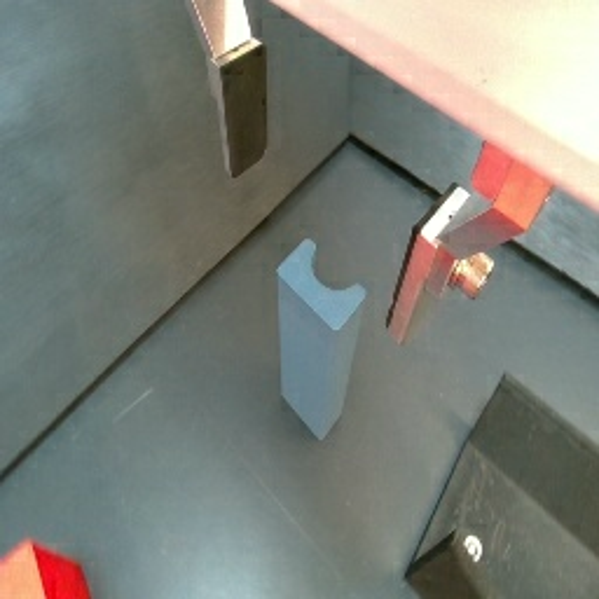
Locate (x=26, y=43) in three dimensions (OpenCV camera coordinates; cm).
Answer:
(-16.6, -12.1, 22.7)

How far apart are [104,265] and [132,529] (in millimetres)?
131

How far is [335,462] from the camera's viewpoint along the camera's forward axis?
23.5cm

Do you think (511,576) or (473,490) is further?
(473,490)

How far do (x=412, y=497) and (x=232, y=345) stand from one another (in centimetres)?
14.5

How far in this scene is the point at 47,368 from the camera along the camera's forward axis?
0.236m

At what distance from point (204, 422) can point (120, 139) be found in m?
0.160

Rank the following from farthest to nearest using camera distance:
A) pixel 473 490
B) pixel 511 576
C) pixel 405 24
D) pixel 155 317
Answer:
1. pixel 155 317
2. pixel 473 490
3. pixel 511 576
4. pixel 405 24

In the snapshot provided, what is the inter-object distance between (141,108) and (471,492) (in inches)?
11.56

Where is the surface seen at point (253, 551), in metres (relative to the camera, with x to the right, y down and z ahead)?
(-0.023, 0.109, 0.212)

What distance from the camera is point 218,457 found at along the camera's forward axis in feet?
0.775

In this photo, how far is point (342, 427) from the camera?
246 mm

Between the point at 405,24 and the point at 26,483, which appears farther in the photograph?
the point at 26,483

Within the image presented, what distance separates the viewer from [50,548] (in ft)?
0.693

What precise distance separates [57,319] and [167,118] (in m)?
0.132

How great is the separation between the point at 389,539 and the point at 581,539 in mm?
108

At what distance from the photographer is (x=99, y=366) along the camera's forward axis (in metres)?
0.253

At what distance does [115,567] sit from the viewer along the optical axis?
207 millimetres

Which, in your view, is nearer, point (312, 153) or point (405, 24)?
point (405, 24)

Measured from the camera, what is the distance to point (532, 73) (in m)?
0.063

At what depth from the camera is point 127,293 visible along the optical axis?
0.262 m

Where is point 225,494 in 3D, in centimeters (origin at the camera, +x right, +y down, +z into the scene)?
(-4.1, 9.0, 22.6)

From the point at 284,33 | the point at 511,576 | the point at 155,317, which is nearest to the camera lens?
the point at 511,576
